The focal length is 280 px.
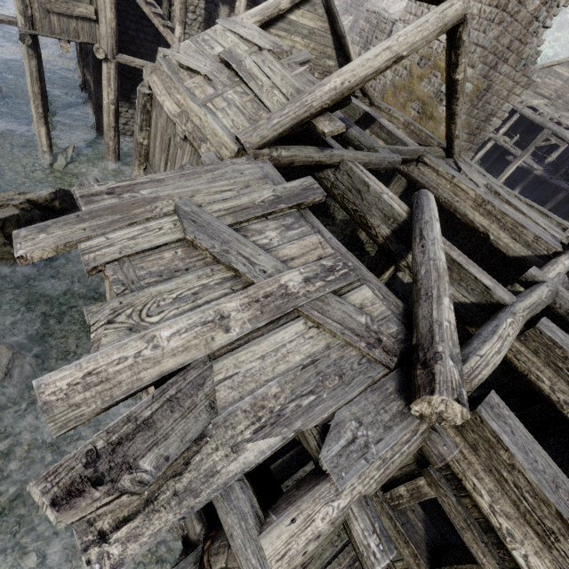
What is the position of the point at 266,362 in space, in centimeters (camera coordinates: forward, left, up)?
(278, 18, -76)

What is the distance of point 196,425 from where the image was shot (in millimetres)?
2281

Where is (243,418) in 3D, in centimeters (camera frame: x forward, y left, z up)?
(244, 35, -115)

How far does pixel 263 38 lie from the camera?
652 centimetres

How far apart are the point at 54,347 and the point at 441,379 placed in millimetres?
8819

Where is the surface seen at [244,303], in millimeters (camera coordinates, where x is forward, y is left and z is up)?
(3010, 419, -202)

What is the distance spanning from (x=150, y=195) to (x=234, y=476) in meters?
3.53

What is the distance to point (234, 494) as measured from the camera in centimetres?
218

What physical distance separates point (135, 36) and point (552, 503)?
17440 millimetres

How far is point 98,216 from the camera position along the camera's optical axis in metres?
3.54

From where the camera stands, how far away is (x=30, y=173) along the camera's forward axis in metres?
11.2

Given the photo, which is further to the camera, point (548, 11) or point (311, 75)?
point (548, 11)

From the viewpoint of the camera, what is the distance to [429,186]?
8688 mm

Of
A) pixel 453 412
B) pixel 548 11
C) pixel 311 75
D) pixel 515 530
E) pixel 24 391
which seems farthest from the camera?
pixel 548 11

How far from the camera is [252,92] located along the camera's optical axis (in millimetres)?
5926

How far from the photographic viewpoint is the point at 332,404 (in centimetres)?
265

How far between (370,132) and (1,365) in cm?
1223

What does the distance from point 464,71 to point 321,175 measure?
422 cm

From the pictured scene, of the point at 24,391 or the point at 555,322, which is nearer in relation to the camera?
the point at 24,391

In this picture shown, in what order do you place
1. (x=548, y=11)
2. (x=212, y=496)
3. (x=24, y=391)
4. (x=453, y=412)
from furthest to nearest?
(x=548, y=11), (x=24, y=391), (x=453, y=412), (x=212, y=496)

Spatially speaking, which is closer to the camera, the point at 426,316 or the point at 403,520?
the point at 426,316

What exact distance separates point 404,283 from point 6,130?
18.2 m

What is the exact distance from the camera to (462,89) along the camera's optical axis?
7.20 metres
